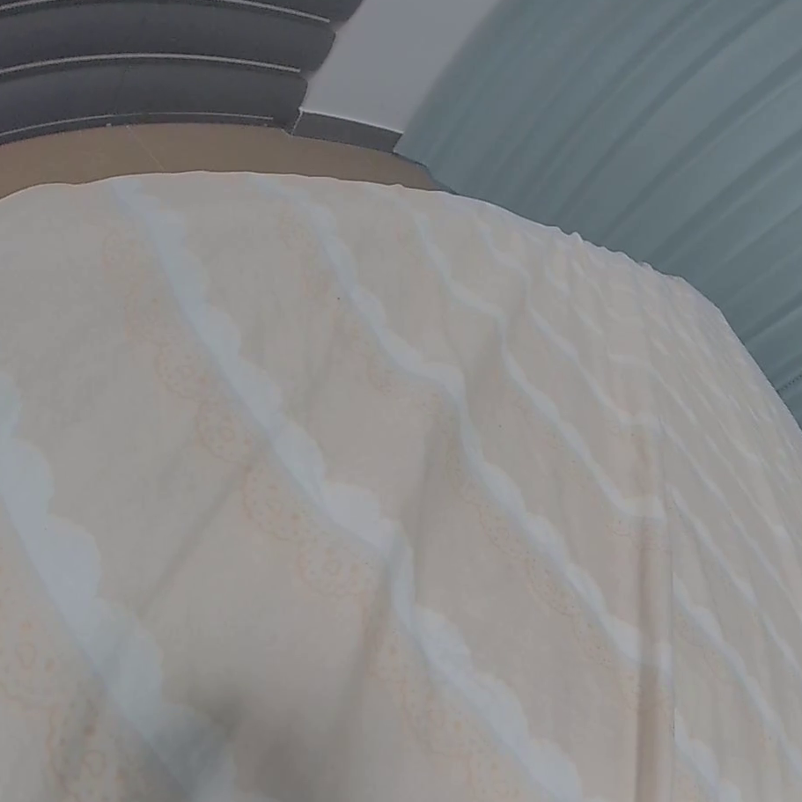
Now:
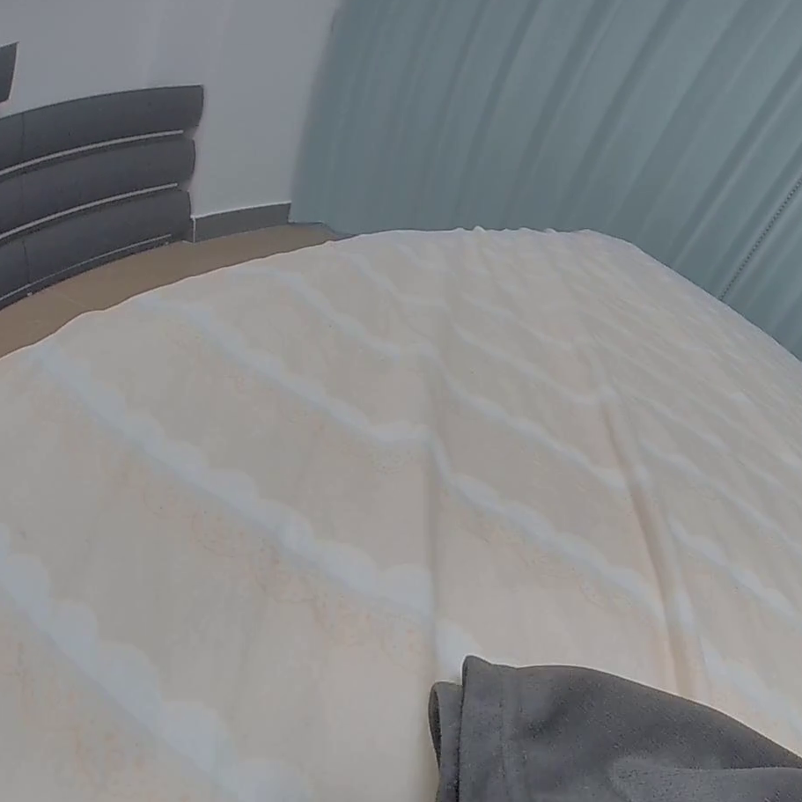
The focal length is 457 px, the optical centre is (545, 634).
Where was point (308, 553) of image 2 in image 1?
[147, 725]
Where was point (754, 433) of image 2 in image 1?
[785, 584]
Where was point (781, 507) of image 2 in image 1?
[788, 693]
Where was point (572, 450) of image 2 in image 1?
[589, 585]
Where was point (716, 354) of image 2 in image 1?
[768, 466]
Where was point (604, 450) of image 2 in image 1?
[627, 590]
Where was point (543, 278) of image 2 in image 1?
[625, 320]
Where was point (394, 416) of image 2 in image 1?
[364, 479]
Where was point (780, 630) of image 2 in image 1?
out of view
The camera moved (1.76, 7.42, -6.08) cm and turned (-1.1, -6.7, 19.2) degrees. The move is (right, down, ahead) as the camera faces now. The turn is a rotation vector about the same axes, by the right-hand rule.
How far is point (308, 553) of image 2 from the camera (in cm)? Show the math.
Match in image 1: (147, 725)
Lens distortion: too large to triangulate
Estimated depth ≈ 15.1 cm
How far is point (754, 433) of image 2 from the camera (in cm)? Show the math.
Match in image 1: (785, 584)
Lens distortion: too large to triangulate
Estimated depth ≈ 40.7 cm
